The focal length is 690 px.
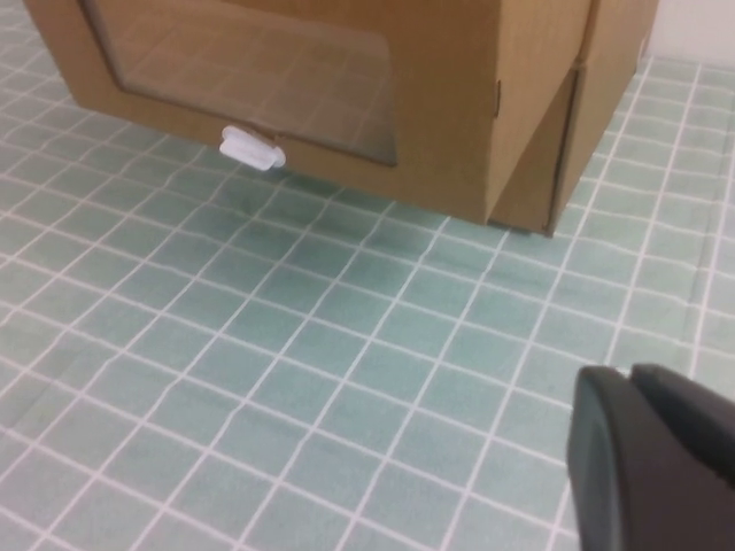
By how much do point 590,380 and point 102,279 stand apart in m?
0.466

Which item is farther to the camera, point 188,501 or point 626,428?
point 188,501

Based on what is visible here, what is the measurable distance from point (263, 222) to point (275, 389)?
17.1 cm

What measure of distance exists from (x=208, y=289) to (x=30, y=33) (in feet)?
1.779

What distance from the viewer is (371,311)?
480 millimetres

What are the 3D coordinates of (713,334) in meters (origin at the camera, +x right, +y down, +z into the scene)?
(0.230, 0.034, 0.454)

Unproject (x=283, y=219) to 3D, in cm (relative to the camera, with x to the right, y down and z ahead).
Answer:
(-6.1, -5.1, 55.8)

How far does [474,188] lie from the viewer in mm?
329

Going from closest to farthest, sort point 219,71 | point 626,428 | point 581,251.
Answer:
point 626,428
point 219,71
point 581,251

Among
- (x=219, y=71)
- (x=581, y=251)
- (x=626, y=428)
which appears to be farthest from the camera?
(x=581, y=251)

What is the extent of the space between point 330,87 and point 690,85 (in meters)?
0.513

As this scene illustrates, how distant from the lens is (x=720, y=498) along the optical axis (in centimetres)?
6.7

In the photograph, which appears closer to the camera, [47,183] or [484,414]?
[484,414]

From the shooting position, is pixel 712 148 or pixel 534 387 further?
pixel 712 148

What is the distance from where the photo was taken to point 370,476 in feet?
1.267

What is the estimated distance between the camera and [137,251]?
1.762ft

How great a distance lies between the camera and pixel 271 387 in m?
0.435

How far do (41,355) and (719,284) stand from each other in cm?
46.4

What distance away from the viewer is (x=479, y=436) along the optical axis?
1.320 feet

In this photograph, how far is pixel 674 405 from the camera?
0.096 meters

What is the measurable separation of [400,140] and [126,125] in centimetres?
43.4

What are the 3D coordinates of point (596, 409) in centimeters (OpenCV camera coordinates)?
(3.3, 1.8, 9.6)

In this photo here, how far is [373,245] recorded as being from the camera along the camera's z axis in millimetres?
531
